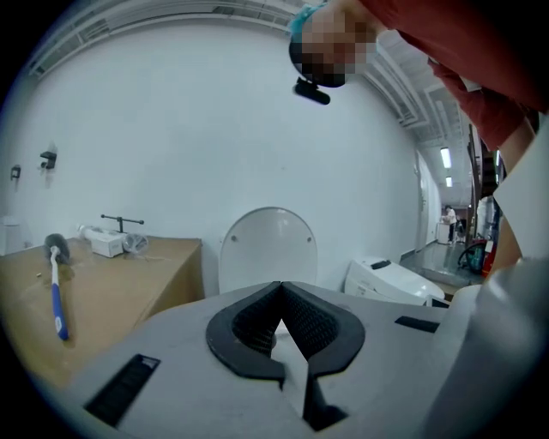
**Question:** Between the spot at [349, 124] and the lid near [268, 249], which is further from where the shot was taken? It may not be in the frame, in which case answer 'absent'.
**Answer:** The spot at [349, 124].

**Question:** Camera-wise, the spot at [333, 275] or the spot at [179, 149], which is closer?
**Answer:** The spot at [179, 149].

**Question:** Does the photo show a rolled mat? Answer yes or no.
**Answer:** No.

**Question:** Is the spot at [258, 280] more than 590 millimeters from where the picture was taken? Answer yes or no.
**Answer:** No.

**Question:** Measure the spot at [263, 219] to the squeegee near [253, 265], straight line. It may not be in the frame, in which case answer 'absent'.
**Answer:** absent

